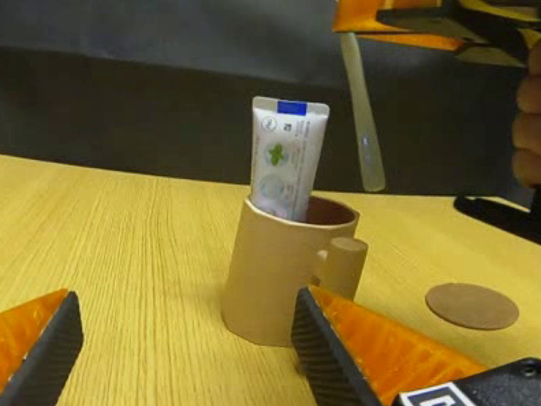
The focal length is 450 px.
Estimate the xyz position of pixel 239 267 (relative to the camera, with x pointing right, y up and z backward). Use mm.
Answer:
(-18, -46, -272)

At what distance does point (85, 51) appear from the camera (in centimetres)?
51.4

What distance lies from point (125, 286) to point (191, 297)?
0.164 feet

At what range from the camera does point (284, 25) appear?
56.3 cm

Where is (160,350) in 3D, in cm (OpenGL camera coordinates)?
(-6.1, -10.3, -24.4)

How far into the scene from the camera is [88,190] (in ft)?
1.612

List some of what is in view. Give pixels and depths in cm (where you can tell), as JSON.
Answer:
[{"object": "toothpaste tube", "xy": [283, 157], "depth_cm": 24.9}, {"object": "round brown coaster", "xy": [472, 305], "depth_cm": 35.9}, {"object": "toothbrush", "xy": [357, 92]}, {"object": "tan cup", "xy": [279, 286], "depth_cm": 26.1}]

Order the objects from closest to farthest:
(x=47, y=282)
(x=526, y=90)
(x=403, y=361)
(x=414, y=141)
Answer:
(x=403, y=361)
(x=526, y=90)
(x=47, y=282)
(x=414, y=141)

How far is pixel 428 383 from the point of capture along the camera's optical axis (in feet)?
0.328

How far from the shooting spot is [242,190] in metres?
0.615

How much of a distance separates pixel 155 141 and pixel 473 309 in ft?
1.537

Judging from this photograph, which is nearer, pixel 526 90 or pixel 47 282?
pixel 526 90

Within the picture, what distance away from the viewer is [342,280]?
0.242m

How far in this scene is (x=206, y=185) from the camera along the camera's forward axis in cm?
61.4

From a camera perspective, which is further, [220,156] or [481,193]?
[481,193]

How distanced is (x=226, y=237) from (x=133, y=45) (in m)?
0.320

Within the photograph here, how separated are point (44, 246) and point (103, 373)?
0.167 metres

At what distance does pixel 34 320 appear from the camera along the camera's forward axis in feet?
0.400
